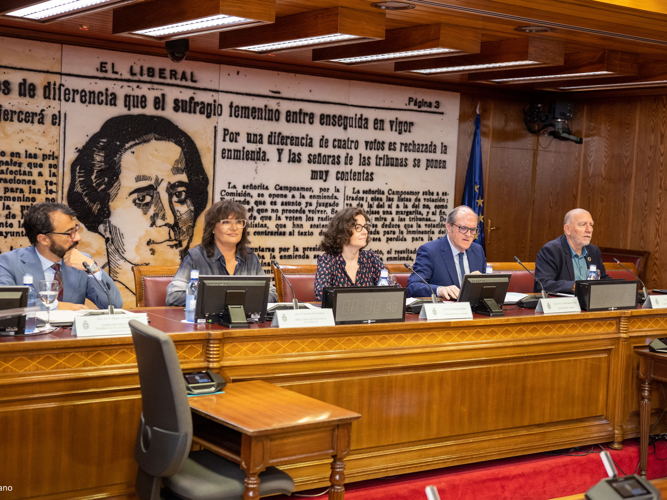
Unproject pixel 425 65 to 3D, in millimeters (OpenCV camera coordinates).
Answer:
(707, -1424, 5687)

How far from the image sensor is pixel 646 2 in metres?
4.15

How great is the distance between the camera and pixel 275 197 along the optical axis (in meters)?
6.12

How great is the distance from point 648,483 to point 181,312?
2117 millimetres

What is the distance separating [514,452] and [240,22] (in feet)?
8.70

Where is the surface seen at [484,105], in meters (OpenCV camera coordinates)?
(1.47, -1.41, 7.18)

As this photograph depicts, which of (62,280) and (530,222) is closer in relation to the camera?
(62,280)

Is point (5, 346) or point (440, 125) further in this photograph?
point (440, 125)

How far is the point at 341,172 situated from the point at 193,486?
4.44 m

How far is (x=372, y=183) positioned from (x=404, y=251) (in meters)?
0.74

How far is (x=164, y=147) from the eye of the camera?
5583mm

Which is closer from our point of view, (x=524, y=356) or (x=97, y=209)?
(x=524, y=356)

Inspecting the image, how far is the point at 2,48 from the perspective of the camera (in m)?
4.92

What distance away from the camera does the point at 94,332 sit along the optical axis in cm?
265

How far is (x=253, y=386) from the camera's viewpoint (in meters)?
2.74

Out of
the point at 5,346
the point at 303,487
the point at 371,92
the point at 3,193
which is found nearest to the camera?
the point at 5,346

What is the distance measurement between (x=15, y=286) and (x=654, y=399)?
11.0 feet

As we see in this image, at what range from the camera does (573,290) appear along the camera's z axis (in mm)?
4475

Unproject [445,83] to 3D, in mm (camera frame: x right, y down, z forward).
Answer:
(1041, -1547, 6841)

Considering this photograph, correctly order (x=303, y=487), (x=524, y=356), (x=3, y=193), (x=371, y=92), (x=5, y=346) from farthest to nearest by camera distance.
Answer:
(x=371, y=92) > (x=3, y=193) > (x=524, y=356) > (x=303, y=487) > (x=5, y=346)

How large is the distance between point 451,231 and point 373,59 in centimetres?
157

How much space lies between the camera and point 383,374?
3249mm

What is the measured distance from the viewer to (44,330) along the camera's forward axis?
2702 mm
